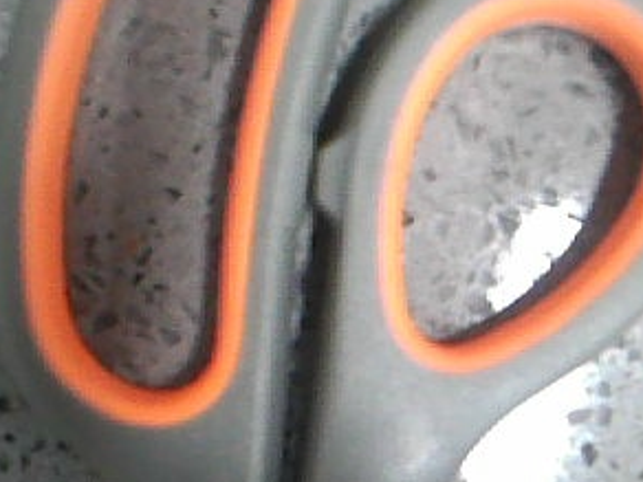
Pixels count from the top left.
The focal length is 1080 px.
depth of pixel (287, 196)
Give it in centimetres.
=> The scene depth at pixel (287, 196) is 11.4 cm.
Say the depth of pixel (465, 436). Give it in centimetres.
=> The estimated depth of pixel (465, 436) from the camera is 11.7 cm.
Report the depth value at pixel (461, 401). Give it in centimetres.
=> As far as I can tell, pixel (461, 401) is 11.6 cm from the camera.
